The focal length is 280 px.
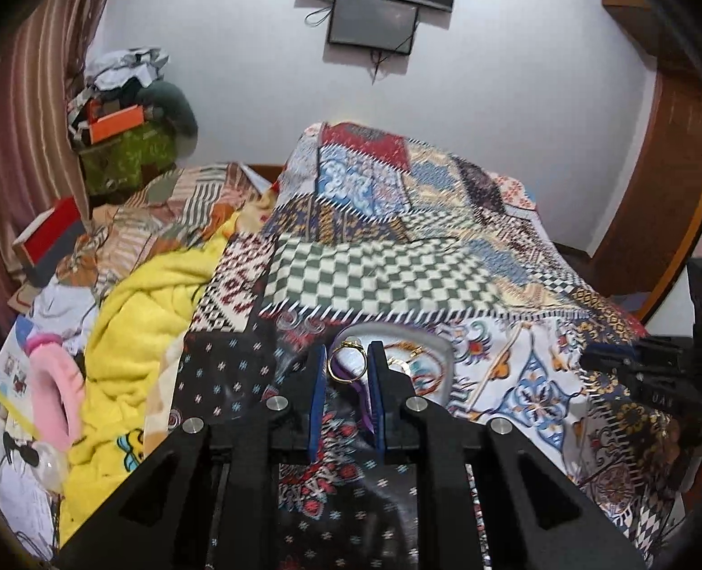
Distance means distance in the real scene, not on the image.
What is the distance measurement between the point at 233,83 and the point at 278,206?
113.9cm

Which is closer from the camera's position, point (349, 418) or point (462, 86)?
point (349, 418)

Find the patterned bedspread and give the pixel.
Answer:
(393, 243)

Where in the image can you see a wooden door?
(655, 180)

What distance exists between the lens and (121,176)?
0.915m

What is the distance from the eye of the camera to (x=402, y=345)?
22.3 cm

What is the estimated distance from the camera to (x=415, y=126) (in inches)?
49.93

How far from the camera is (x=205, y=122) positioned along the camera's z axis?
119.5 cm

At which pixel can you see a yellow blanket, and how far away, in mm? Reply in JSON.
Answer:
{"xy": [135, 334], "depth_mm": 244}

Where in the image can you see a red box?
(49, 234)

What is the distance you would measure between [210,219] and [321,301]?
2.047 ft

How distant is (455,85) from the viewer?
1.085 meters

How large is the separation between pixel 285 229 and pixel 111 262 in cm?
42.9

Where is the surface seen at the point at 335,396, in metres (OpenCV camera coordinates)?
(-0.011, 0.085, 0.200)

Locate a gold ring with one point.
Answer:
[346, 362]

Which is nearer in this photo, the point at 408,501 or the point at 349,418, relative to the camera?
the point at 408,501

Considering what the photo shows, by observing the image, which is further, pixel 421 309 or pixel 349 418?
pixel 421 309

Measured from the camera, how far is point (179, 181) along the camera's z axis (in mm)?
787

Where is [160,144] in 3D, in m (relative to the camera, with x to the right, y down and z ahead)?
(-1.006, -0.736, 1.067)

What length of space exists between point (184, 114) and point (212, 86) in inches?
8.34

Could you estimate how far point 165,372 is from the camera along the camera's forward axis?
0.208 m

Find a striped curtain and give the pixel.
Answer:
(27, 117)

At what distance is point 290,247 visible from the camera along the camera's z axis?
0.984ft
